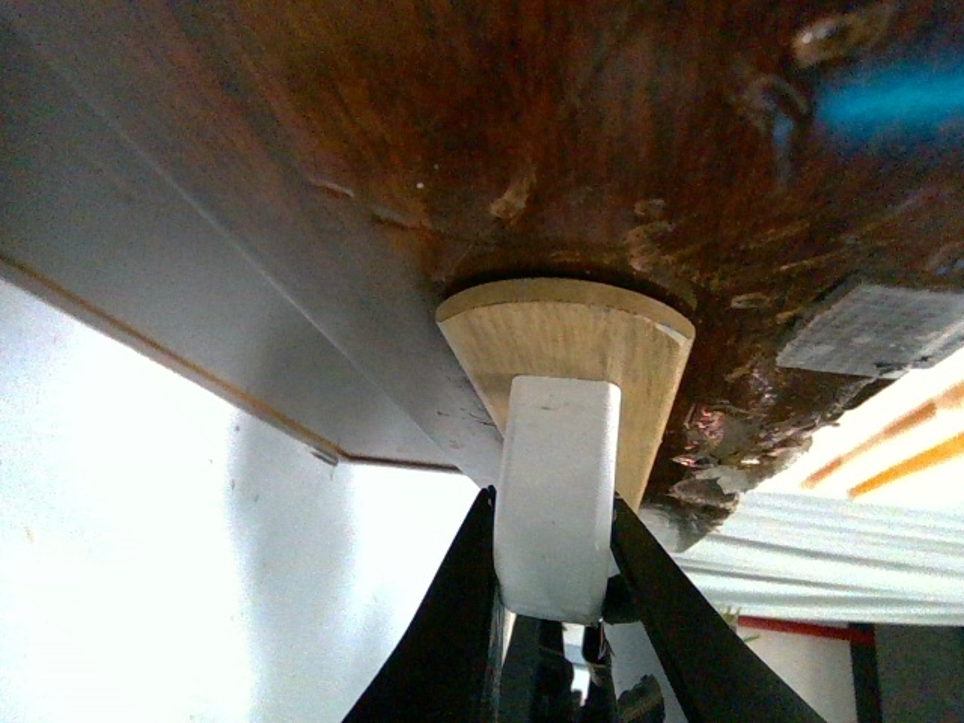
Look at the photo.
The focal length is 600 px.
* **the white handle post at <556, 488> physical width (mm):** 14
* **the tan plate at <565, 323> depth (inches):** 2.6
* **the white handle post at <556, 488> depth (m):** 0.072
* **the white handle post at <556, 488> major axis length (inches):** 1.2
